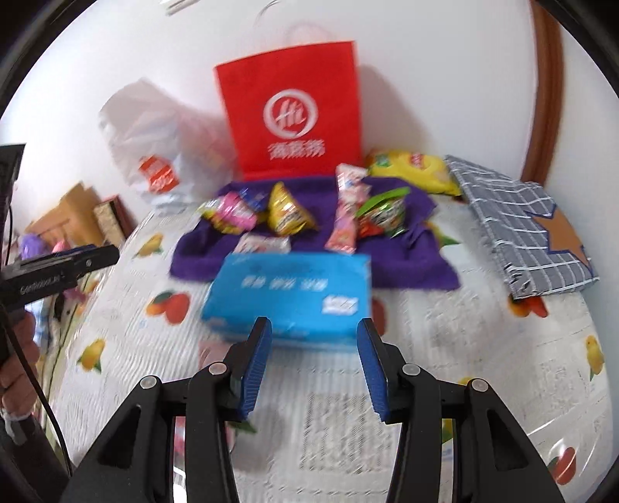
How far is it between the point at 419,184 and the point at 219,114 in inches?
17.88

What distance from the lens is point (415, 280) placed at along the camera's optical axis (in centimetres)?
25.7

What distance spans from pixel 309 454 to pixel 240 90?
484 mm

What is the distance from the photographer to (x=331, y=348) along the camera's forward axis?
0.214 m

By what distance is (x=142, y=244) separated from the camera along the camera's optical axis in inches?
15.68

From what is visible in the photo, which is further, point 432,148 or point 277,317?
point 432,148

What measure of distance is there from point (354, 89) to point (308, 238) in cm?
24.2

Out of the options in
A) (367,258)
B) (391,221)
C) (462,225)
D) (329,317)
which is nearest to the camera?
(329,317)

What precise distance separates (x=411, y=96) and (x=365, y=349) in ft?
1.638

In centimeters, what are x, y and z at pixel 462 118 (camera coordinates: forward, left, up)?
(37.4, -32.4, 31.7)

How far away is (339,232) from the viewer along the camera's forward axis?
305 mm

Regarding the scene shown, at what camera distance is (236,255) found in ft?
0.826

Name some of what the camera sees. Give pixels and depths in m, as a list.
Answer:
- purple cloth [201,263]: 0.286 m
- worktop [317,425]: 0.176 m
- blue box [290,298]: 0.205 m
- yellow packet [414,170]: 0.394 m
- checked cloth bag [514,231]: 0.281 m
- red paper bag [290,115]: 0.332 m

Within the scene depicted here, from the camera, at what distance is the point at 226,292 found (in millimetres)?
217

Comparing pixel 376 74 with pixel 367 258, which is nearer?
pixel 367 258

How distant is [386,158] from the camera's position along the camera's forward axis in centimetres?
40.9

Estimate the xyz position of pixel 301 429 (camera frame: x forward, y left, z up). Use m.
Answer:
(0.174, 0.012, -0.147)

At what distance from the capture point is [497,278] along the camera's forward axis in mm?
253
